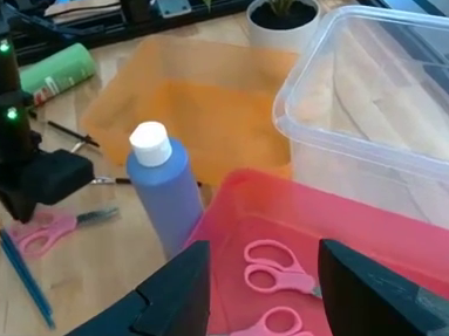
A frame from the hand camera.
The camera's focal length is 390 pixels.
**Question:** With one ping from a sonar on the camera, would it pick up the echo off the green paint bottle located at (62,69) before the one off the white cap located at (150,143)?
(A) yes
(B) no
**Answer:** (B) no

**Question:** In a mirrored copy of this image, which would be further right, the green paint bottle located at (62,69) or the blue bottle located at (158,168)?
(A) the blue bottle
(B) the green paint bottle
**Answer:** (B) the green paint bottle

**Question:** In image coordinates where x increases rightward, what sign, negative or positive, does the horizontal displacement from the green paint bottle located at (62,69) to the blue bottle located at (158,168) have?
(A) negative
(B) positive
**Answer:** (B) positive

